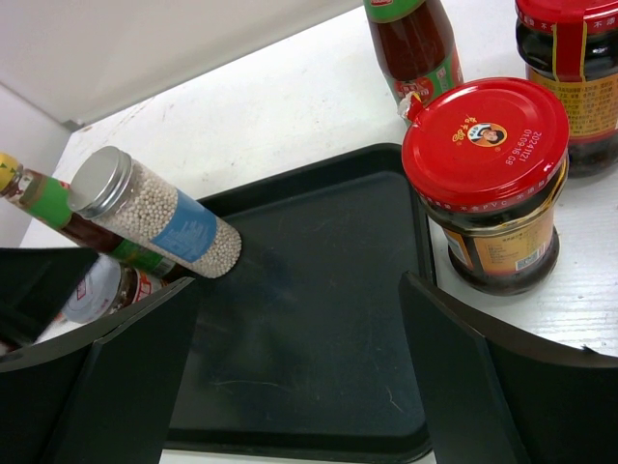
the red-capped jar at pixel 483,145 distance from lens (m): 0.157
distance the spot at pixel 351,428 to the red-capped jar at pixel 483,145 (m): 0.204
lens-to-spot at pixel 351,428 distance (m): 0.260
